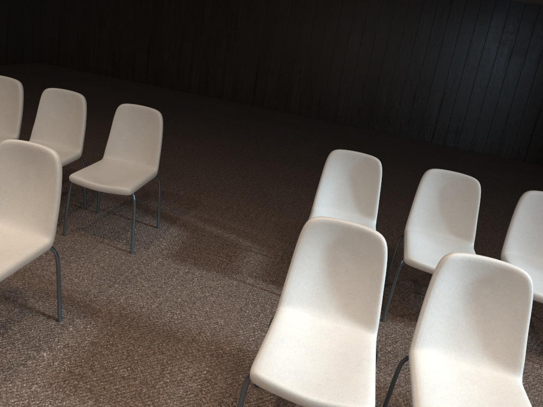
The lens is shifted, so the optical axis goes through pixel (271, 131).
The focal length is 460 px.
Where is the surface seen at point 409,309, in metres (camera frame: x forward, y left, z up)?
(3.01, -0.89, -1.15)

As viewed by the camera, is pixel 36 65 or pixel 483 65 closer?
pixel 483 65

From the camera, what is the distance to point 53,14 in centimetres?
905

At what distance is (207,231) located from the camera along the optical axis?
11.8ft

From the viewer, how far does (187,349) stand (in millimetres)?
2356

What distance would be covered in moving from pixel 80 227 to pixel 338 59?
564 centimetres

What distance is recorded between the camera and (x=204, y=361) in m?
2.29

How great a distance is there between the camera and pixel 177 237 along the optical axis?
3.43m

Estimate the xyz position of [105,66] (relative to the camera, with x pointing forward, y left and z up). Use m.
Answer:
(9.03, 3.22, 1.27)

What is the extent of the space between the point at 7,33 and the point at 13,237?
24.4 ft

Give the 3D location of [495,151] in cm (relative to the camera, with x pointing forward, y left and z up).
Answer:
(774, -373, -33)

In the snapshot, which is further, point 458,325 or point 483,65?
point 483,65

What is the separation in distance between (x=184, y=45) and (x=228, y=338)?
6.81 m

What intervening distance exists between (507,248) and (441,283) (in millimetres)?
1326

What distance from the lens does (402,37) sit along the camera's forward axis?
25.2ft

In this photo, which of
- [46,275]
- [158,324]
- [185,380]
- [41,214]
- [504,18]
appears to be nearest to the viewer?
[185,380]

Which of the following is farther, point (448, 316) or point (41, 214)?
point (41, 214)

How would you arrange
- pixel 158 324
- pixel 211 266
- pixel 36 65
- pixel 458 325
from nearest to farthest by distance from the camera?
pixel 458 325, pixel 158 324, pixel 211 266, pixel 36 65

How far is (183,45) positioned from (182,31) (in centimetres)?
25

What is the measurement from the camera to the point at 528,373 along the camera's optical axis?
2.59m

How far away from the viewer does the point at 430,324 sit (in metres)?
1.90

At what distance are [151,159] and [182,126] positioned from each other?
10.0 feet

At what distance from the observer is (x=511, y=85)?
24.5 feet
